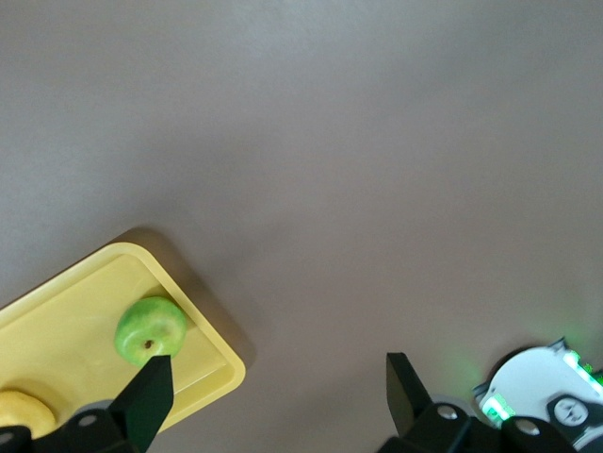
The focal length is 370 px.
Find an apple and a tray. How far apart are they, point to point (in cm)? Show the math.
Apple: pixel (149, 328), depth ≈ 41.2 cm
Tray: pixel (66, 322), depth ≈ 45.9 cm
Offset in the image plane ≈ 12.6 cm
Depth offset = 45.9 - 41.2 = 4.7 cm
Distance = sqrt(offset in the image plane^2 + depth offset^2) = sqrt(12.6^2 + 4.7^2) = 13.4 cm
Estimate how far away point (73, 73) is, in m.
0.366
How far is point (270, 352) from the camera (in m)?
0.538
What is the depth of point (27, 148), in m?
0.383
